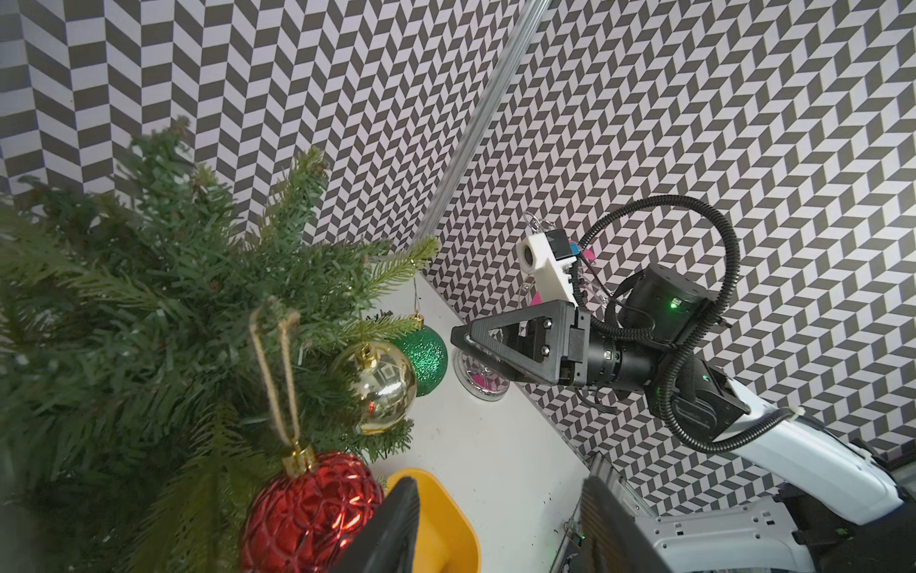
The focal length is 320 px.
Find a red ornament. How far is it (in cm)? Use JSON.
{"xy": [310, 512], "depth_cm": 12.4}
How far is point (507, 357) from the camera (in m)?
0.26
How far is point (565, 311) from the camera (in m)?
0.27
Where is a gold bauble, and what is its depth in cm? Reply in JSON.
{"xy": [377, 368], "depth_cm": 19.3}
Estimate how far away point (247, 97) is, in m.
0.41
